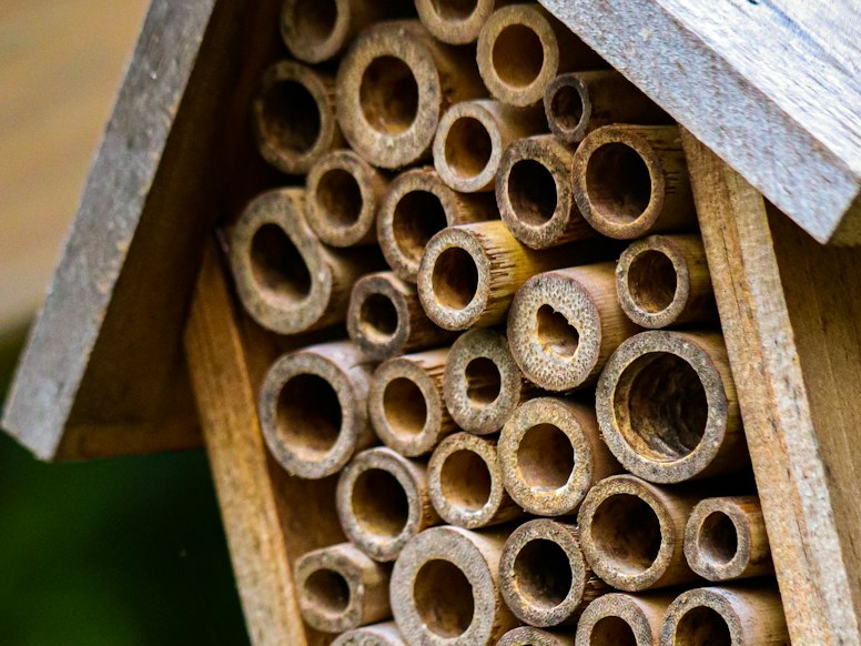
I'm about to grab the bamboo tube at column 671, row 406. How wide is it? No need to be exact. 17 mm
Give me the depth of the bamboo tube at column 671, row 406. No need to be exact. 314 mm
